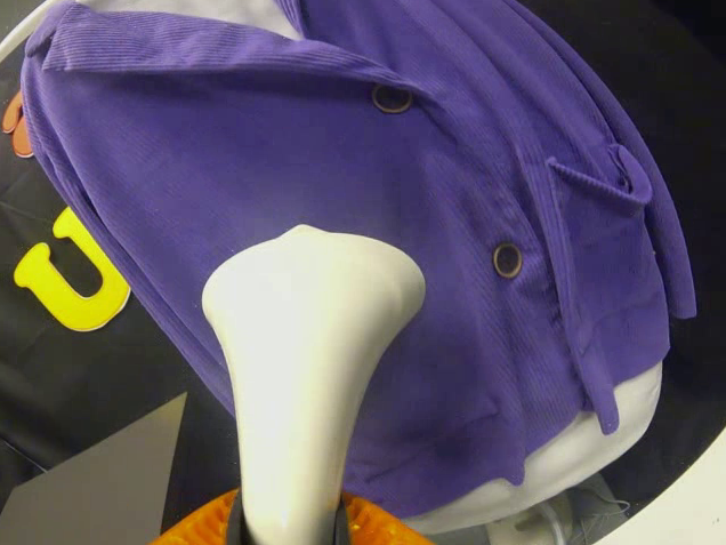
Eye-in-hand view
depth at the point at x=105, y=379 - 61.9 cm
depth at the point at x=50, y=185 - 52.6 cm
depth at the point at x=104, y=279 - 59.0 cm
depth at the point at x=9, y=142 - 47.4 cm
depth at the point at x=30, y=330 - 55.8 cm
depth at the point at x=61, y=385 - 58.9 cm
